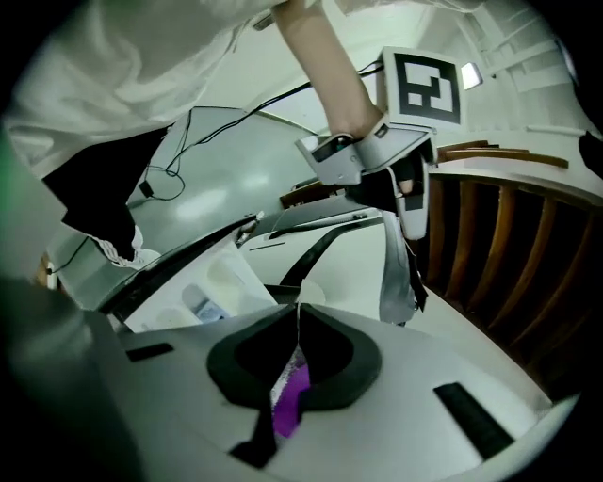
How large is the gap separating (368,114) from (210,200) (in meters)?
1.151

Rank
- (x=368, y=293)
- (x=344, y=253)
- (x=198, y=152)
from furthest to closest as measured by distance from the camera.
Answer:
(x=198, y=152) → (x=344, y=253) → (x=368, y=293)

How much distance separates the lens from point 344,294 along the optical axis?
423 millimetres

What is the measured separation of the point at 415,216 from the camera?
12.2 cm

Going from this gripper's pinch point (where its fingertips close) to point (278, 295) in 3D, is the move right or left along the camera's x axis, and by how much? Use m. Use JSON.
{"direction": "left", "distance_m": 0.037}

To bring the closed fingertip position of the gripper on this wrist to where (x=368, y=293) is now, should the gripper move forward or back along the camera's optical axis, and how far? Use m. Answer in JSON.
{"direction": "forward", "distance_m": 0.284}

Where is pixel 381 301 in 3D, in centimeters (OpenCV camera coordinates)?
(24.7, 20.5, 38.0)

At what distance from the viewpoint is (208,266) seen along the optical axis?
0.162 metres

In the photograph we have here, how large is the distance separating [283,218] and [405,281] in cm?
66.4

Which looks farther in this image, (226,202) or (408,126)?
(226,202)

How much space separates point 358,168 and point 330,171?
1.12 inches

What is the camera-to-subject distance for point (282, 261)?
57.4cm

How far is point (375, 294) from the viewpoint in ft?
1.249

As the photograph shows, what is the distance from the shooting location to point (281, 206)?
1.560 m

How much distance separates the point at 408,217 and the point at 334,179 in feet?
0.293

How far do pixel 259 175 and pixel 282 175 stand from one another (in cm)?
37.0

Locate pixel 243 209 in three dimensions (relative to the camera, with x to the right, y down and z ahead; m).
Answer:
(-0.504, -0.227, 1.183)

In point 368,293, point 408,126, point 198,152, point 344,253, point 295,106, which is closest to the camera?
point 408,126

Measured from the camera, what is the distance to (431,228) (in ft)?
3.279

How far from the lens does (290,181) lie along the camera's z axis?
1.787 m

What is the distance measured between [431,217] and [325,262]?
3.806ft

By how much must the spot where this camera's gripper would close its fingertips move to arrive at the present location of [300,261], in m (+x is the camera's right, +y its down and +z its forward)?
(0.003, 0.046, 0.426)

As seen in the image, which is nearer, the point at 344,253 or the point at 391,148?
the point at 391,148

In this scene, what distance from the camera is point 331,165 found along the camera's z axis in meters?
0.130

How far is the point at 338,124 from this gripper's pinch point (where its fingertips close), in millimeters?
165

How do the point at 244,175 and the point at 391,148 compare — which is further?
the point at 244,175

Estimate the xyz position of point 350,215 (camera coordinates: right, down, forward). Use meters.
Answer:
(0.209, -0.087, 0.584)
